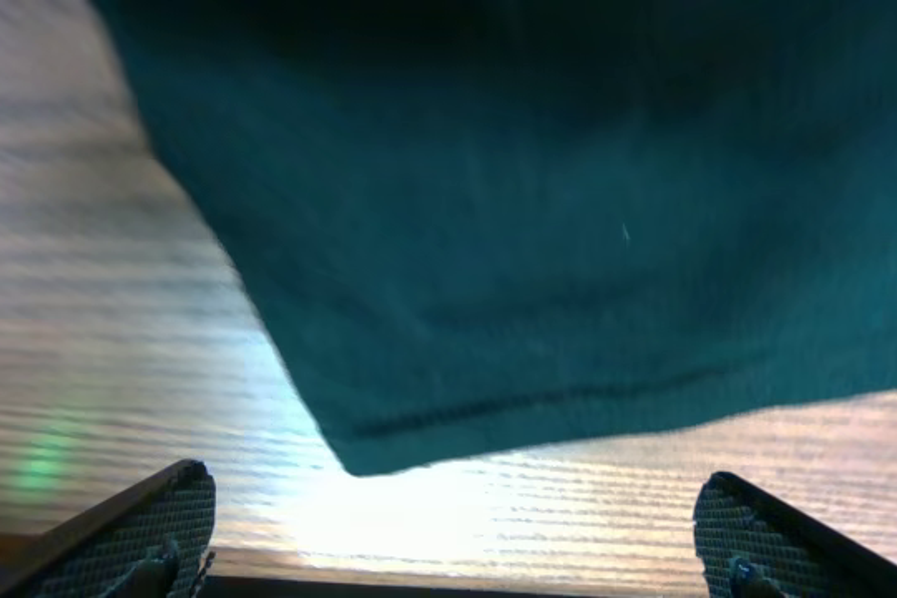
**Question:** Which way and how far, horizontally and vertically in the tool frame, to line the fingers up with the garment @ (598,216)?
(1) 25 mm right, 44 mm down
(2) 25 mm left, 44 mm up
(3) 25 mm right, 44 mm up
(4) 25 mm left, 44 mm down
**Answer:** 3

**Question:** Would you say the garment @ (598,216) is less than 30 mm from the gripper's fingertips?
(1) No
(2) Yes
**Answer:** 1

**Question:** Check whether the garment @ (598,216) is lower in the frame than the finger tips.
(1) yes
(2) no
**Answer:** 2

